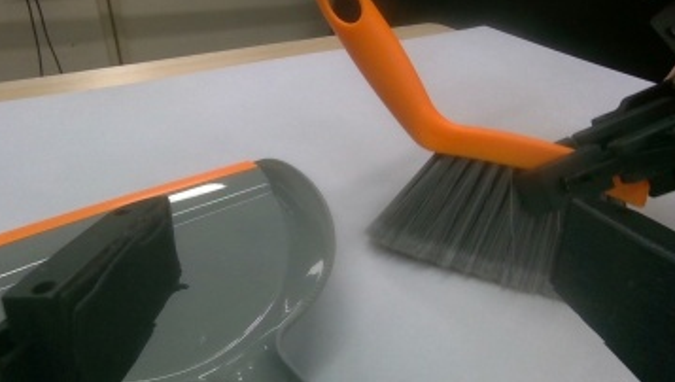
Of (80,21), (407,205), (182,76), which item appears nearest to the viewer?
(407,205)

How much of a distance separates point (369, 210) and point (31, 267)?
0.186 metres

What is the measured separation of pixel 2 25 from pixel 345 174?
128.0cm

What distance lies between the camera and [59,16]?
45.54 inches

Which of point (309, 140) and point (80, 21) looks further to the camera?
point (80, 21)

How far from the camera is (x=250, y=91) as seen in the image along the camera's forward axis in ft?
1.269

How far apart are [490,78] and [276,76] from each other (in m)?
0.252

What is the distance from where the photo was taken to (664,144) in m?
0.183

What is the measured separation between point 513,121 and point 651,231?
14.02 inches

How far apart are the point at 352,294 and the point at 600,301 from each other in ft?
0.475

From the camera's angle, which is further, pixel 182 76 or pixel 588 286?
pixel 182 76

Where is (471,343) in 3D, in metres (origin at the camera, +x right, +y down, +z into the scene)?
(0.063, 0.072, 0.196)

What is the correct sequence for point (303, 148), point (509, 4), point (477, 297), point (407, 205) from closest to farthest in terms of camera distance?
point (477, 297), point (407, 205), point (303, 148), point (509, 4)

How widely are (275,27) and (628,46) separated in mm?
1217

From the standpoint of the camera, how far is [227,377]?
168 mm

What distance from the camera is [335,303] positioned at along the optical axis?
0.204 m

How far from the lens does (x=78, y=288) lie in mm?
62

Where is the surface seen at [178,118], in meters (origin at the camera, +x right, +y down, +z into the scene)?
(-0.131, -0.060, 0.332)

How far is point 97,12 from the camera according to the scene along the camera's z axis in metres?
1.223

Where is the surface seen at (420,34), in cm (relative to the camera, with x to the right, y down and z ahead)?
(13.2, -25.0, 65.6)

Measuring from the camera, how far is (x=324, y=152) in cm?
31.7

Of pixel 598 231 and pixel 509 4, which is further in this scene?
pixel 509 4

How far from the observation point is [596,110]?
443mm
